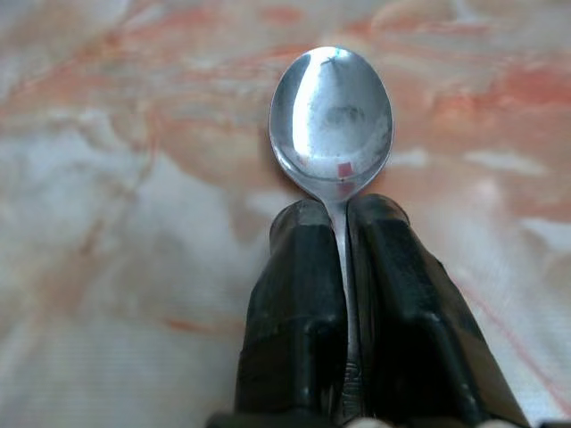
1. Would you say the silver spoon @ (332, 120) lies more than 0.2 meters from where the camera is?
no
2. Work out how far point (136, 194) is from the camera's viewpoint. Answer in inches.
That's 5.1 inches.
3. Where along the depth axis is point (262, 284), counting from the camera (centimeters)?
8.3 centimeters, roughly.
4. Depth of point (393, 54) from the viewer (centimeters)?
16.6 centimeters, roughly.
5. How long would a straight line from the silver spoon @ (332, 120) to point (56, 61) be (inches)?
6.5 inches
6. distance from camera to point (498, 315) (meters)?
Somewhere near 0.092 meters.
